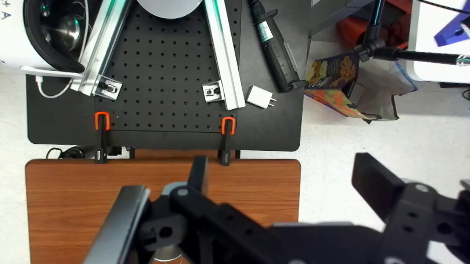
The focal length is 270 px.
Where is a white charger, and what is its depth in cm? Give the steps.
Position in the image: (259, 96)
Edges: (248, 92), (270, 101)
Apparent span = √((270 - 248)² + (101 - 92)²) = 24 px
Real span ≈ 5.2 cm
Distance = focal length × real span / apparent span = 270 × 5.2 / 24 = 58.5 cm
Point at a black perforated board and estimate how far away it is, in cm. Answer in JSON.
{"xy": [165, 80], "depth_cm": 57.9}
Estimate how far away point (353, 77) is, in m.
1.016
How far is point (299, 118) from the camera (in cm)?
62.4
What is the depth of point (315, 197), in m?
1.516
